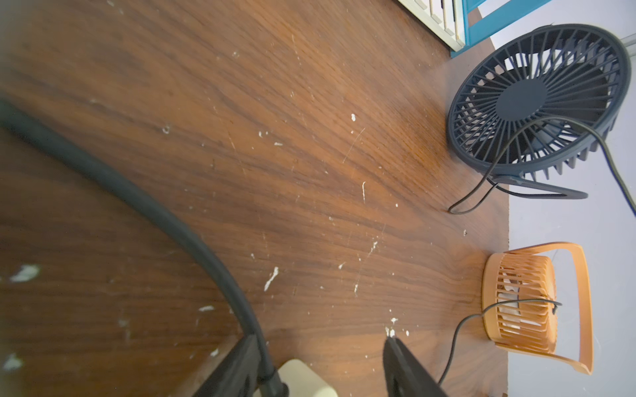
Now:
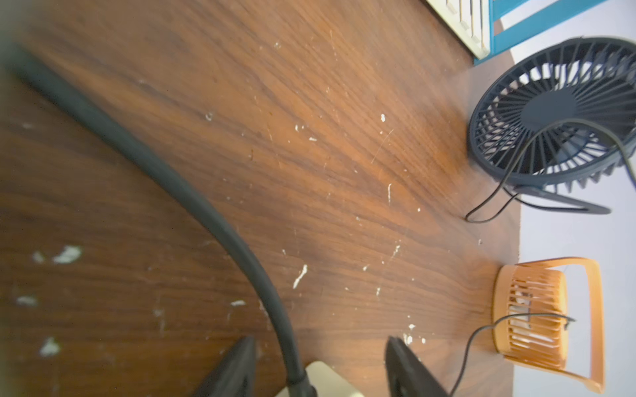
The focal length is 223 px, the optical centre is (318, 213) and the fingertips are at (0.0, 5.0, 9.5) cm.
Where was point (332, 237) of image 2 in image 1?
[303, 238]
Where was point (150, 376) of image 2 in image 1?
[117, 384]
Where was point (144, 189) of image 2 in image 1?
[103, 205]
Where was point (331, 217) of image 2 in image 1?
[302, 219]
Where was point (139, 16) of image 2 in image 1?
[87, 37]
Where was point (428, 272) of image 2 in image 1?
[410, 266]
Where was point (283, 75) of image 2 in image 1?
[243, 83]
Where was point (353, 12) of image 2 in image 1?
[316, 15]
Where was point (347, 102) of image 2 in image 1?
[313, 104]
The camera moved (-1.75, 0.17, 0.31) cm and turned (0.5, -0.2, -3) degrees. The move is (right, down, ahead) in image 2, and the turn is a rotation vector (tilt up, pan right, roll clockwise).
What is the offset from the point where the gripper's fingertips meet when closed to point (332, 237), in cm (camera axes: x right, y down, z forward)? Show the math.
In image 1: (303, 238)
Lens distortion: small
Without the rotation = (303, 238) rotated by (-0.5, 0.2, 3) degrees = (302, 239)
Disparity in x = 302 - 332 = -30 px
Pixels from centre = 302 - 318 = -16 px
Depth = (focal length * move right - pixels from centre * move ahead) / disparity = (223 * (-1.75) - (-16) * 0.31) / (-30) = (-390.25 - (-4.96)) / (-30) = -385.29 / (-30) = 12.8 cm
Right of the camera = (x - centre x) * depth / focal length = (332 - 318) * 12.8 / 223 = 0.8 cm
Down from the camera = (y - centre y) * depth / focal length = (237 - 213) * 12.8 / 223 = 1.4 cm
From the fingertips = (right, down, depth) - fingertips = (0.8, 1.4, 12.8) - (0.0, 5.0, 9.5) = (0.8, -3.6, 3.3) cm
If I closed now, would that point be between the fingertips? no
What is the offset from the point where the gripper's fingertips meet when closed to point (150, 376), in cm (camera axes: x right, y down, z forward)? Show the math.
In image 1: (117, 384)
Lens distortion: small
Without the rotation = (117, 384) rotated by (-0.5, 0.2, 3) degrees = (108, 376)
Disparity in x = 108 - 150 = -42 px
Pixels from centre = 108 - 318 = -210 px
Depth = (focal length * move right - pixels from centre * move ahead) / disparity = (223 * (-1.75) - (-210) * 0.31) / (-42) = (-390.25 - (-65.1)) / (-42) = -325.15 / (-42) = 7.7 cm
Right of the camera ~ -5.8 cm
Down from the camera ~ 5.3 cm
From the fingertips = (right, down, depth) - fingertips = (-5.8, 5.3, 7.7) - (0.0, 5.0, 9.5) = (-5.8, 0.3, -1.8) cm
If I closed now, would that point be between the fingertips? no
